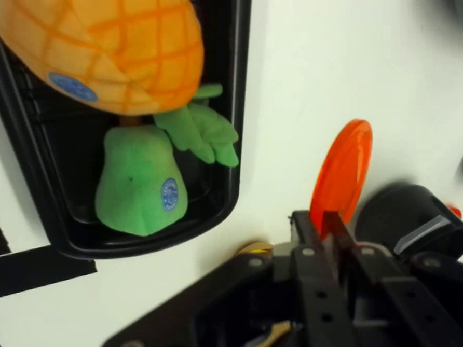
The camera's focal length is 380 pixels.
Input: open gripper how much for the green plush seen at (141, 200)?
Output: 2.2in.
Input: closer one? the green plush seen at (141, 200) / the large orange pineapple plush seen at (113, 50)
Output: The large orange pineapple plush.
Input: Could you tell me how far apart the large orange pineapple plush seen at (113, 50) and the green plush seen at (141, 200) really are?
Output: 4.4in.
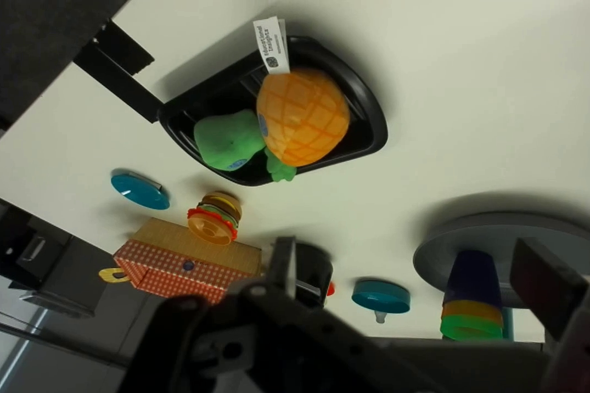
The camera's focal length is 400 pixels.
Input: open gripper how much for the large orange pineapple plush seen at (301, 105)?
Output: 3.0in.
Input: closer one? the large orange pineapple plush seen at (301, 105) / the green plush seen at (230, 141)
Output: The large orange pineapple plush.
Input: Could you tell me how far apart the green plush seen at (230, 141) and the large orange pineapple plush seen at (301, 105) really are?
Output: 5.0in.
